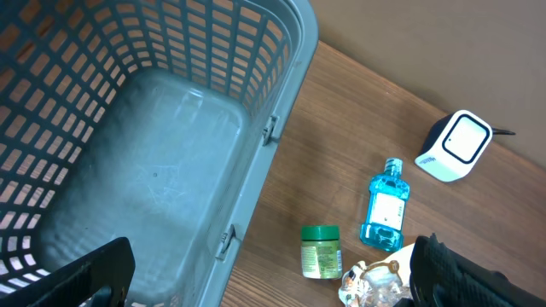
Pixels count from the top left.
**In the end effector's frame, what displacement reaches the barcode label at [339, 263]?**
Right: 10.5 cm, down: 28.2 cm and forward: 25.0 cm

